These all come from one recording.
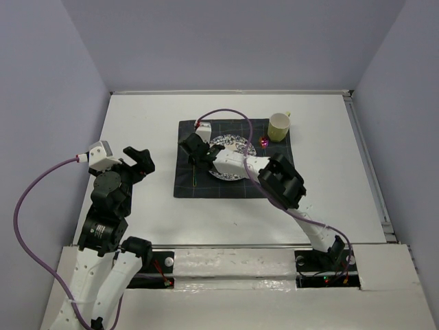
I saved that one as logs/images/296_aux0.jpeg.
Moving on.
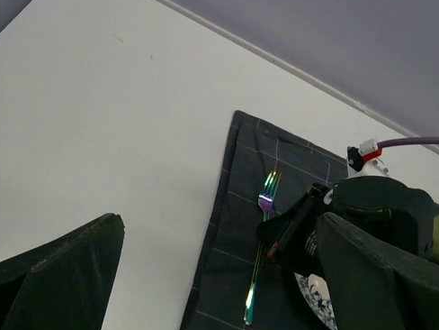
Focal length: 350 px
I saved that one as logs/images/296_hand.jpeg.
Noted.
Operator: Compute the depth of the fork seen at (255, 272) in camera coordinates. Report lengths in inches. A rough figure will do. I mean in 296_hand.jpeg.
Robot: around 17 in
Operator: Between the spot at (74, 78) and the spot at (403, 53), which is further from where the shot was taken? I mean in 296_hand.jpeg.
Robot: the spot at (403, 53)
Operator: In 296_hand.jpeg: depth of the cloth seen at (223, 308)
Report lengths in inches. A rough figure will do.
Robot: around 16 in
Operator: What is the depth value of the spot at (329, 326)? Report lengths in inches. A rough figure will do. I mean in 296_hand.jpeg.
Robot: around 17 in
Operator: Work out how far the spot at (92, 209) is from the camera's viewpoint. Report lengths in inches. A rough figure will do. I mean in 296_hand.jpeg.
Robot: around 16 in
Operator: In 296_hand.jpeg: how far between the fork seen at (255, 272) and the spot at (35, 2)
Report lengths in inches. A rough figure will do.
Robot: around 19 in
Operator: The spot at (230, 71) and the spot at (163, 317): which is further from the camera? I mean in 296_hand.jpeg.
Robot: the spot at (230, 71)
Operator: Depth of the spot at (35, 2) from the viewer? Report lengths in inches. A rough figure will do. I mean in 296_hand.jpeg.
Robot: around 21 in
